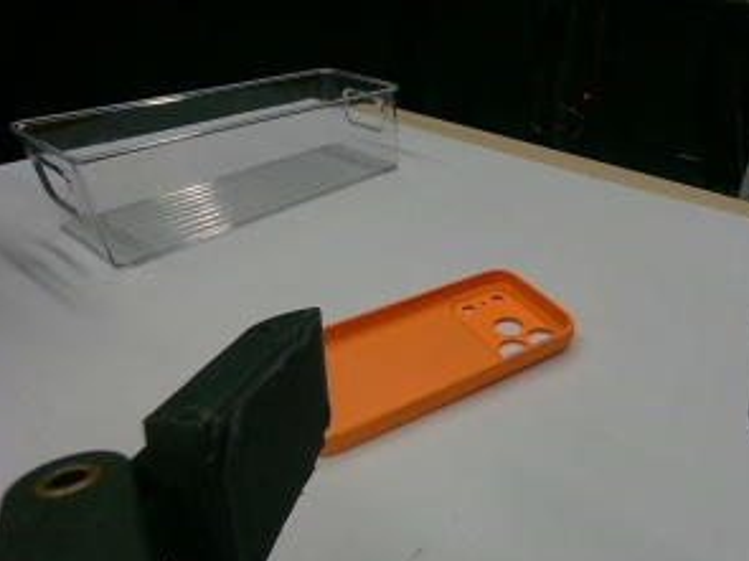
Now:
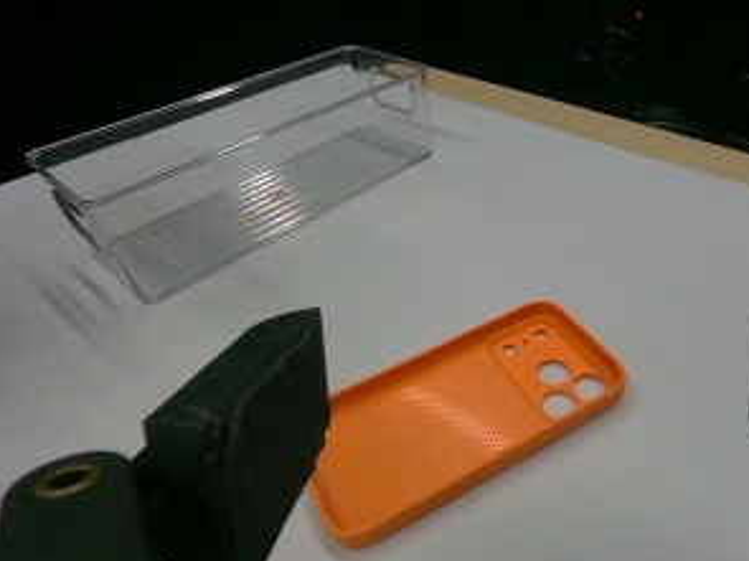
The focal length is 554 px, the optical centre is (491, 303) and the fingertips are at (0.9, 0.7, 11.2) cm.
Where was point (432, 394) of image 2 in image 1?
[397, 340]
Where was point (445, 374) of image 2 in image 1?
[409, 325]
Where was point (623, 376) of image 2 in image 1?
[571, 325]
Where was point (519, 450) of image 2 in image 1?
[473, 379]
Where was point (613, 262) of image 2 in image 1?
[563, 249]
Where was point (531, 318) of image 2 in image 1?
[489, 285]
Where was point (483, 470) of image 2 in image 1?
[440, 394]
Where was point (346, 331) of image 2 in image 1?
[315, 294]
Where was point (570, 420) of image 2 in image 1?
[520, 356]
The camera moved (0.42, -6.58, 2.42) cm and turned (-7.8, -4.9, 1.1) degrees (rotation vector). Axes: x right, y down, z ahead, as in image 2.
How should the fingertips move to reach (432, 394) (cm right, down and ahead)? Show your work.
Same point in image 1: (397, 340)
Lens distortion: small
Without the rotation = (397, 340) rotated by (7.8, 4.9, -1.1) degrees = (445, 266)
Parallax in y = 266 - 394 = -128 px
Pixels from centre = 266 - 303 = -37 px
Depth = (focal length * move down - pixels from centre * move ahead) / parallax = (554 * (-6.58) - (-37) * 2.42) / (-128) = (-3645.32 - (-89.54)) / (-128) = -3555.78 / (-128) = 27.8 cm
Right of the camera = (x - centre x) * depth / focal length = (432 - 491) * 27.8 / 554 = -3.0 cm
Down from the camera = (y - centre y) * depth / focal length = (394 - 303) * 27.8 / 554 = 4.6 cm
From the fingertips = (right, down, depth) - fingertips = (-3.0, 4.6, 27.8) - (0.9, 0.7, 11.2) = (-3.9, 3.9, 16.6) cm
Is that point where the fingertips would close? no
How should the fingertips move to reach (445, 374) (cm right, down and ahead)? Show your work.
Same point in image 1: (409, 325)
Lens distortion: small
Without the rotation = (409, 325) rotated by (7.8, 4.9, -1.1) degrees = (456, 251)
Parallax in y = 251 - 374 = -123 px
Pixels from centre = 251 - 303 = -52 px
Depth = (focal length * move down - pixels from centre * move ahead) / parallax = (554 * (-6.58) - (-52) * 2.42) / (-123) = (-3645.32 - (-125.84)) / (-123) = -3519.48 / (-123) = 28.6 cm
Right of the camera = (x - centre x) * depth / focal length = (445 - 491) * 28.6 / 554 = -2.4 cm
Down from the camera = (y - centre y) * depth / focal length = (374 - 303) * 28.6 / 554 = 3.7 cm
From the fingertips = (right, down, depth) - fingertips = (-2.4, 3.7, 28.6) - (0.9, 0.7, 11.2) = (-3.3, 3.0, 17.4) cm
Is that point where the fingertips would close? no
